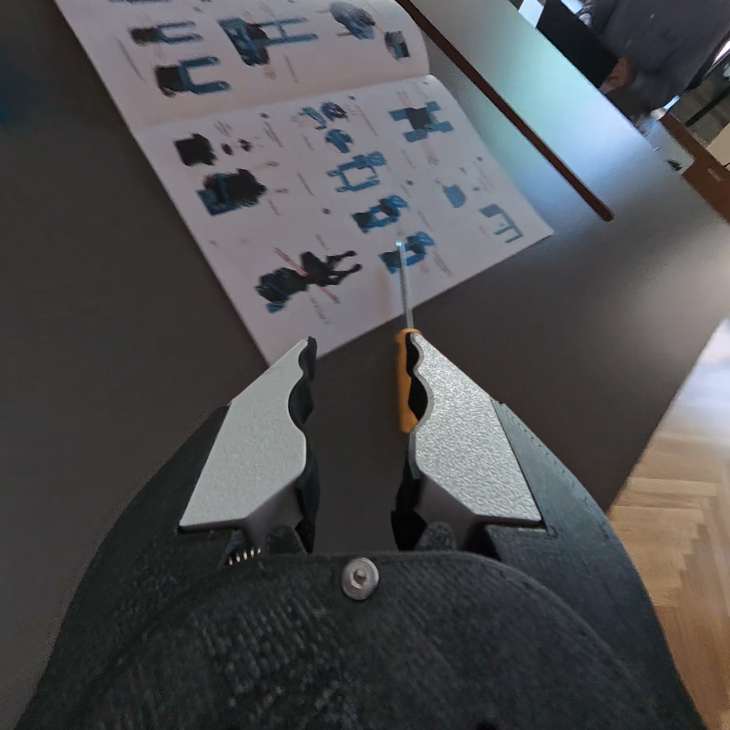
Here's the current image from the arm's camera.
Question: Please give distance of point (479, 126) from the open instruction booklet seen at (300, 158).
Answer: 19.8 centimeters

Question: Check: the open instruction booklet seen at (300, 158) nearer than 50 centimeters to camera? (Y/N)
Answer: Y

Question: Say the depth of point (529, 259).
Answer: 27.5 centimeters

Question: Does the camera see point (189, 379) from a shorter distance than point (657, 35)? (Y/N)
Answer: Y

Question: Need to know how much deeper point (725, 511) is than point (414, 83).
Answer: 131.8 centimeters

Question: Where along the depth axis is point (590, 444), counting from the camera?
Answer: 23.3 centimeters

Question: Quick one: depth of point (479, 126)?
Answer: 31.2 centimeters

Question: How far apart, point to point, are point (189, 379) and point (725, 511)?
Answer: 258.8 centimeters

